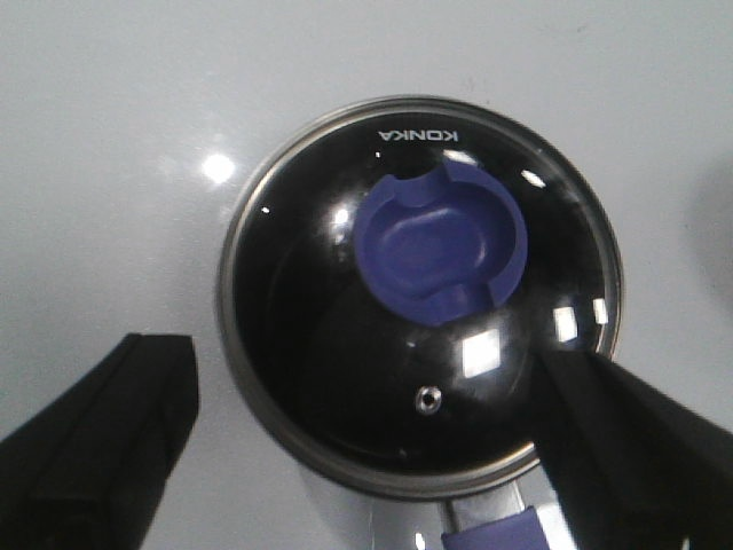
Next: depth of pixel (292, 32) minus depth of pixel (306, 486).
Answer:
approximately 8.8 cm
Let me know the depth of pixel (612, 131).
Answer:
approximately 36.9 cm
Depth to pixel (274, 164), please.
Answer:
approximately 25.7 cm
Seen from the camera, which is farther off, pixel (95, 170) or pixel (385, 367)?
Answer:
pixel (95, 170)
Let me know the depth of pixel (302, 49).
Answer:
approximately 38.0 cm
Quick check: how far is pixel (292, 32) from pixel (302, 49)?
Answer:
approximately 1.6 cm
